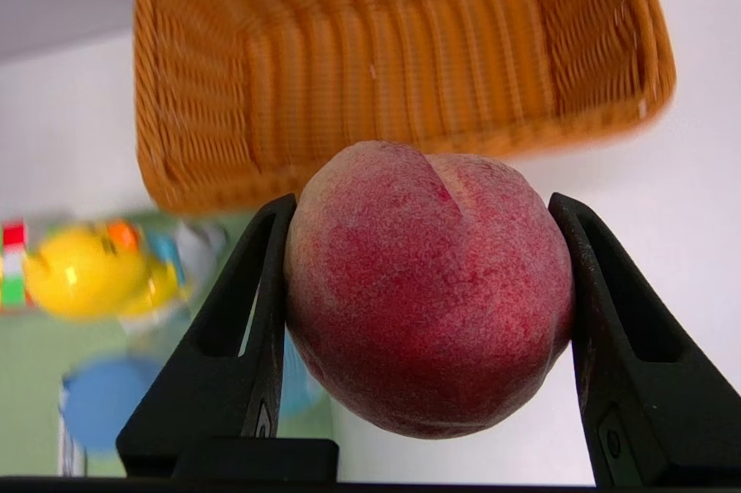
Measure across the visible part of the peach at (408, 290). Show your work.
Physical size ≈ 6.3 cm
Edges: (285, 272), (570, 315)
Size in pixels = √((570 − 285)² + (315 − 272)²) = 288 px
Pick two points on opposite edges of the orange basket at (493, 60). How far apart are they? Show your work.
Physical size ≈ 29.3 cm
Edges: (136, 89), (672, 89)
Size in pixels = 672 − 136 = 536 px
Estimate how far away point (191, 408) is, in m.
0.077
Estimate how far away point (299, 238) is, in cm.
10.7
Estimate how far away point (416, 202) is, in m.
0.098
